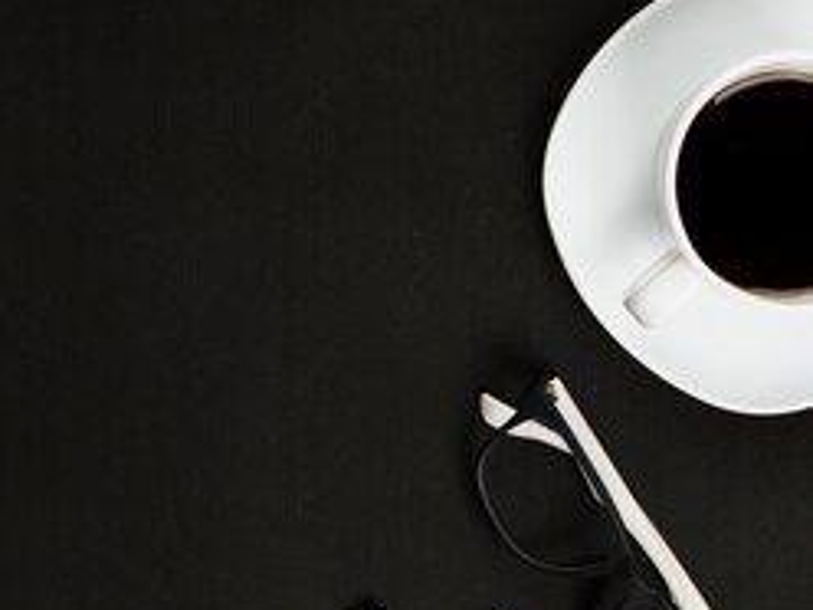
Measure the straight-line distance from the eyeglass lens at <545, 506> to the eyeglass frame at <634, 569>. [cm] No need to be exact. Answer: 4 cm
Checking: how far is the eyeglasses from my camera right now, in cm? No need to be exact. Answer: 99 cm
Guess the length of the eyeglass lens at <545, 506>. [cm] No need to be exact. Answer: 6 cm
